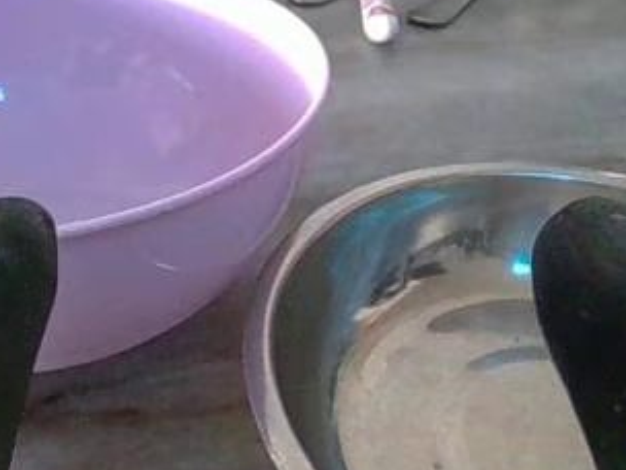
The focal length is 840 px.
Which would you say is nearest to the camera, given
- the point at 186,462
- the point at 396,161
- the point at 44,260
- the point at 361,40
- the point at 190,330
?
the point at 44,260

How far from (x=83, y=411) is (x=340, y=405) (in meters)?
0.054

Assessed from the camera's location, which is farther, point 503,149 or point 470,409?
point 503,149

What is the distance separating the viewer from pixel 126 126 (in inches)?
9.08

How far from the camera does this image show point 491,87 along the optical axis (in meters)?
0.328

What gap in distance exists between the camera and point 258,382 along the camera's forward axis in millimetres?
156

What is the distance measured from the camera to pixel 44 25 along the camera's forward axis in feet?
0.761

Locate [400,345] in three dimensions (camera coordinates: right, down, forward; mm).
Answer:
(19, 25, 192)

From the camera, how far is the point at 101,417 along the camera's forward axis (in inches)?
6.83

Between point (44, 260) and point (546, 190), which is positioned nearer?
point (44, 260)

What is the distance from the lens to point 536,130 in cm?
29.9

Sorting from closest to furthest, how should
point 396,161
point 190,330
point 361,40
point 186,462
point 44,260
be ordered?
1. point 44,260
2. point 186,462
3. point 190,330
4. point 396,161
5. point 361,40

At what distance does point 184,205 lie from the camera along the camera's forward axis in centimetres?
14.1

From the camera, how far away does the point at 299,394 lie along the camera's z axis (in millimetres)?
167

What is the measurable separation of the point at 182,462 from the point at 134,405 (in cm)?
1.8

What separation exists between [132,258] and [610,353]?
85mm

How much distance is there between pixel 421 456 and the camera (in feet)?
0.567

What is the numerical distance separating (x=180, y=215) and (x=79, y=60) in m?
0.111

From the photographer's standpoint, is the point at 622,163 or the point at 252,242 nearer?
the point at 252,242

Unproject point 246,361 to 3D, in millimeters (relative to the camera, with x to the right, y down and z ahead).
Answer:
(-13, 24, 162)

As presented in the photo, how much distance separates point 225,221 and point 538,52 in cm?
24.5

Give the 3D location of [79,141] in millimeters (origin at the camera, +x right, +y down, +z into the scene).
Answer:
(-66, -26, 230)

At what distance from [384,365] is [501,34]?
0.233m
